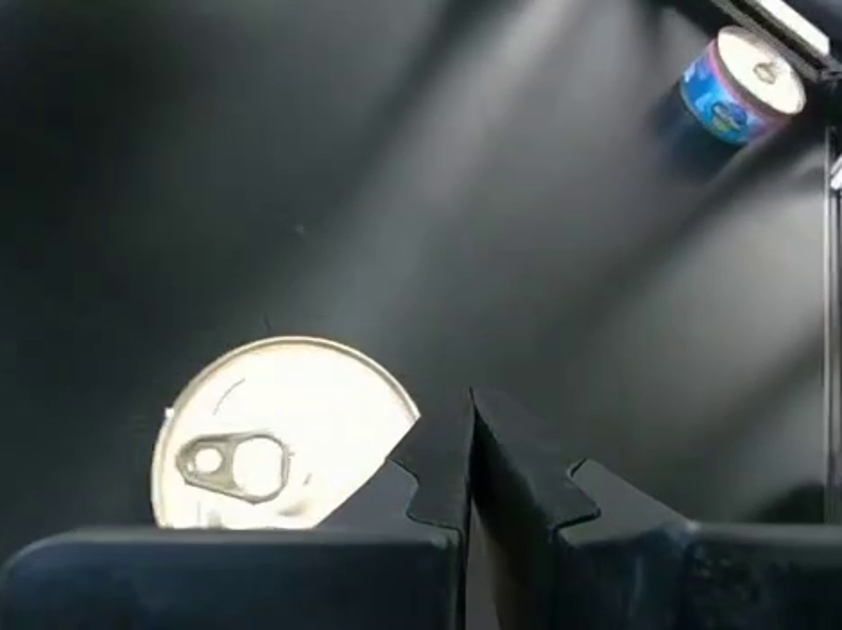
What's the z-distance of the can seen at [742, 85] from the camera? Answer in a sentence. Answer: From the lens, the can seen at [742, 85] is about 42.1 centimeters away.
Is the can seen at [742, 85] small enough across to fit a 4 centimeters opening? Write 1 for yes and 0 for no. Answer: 0
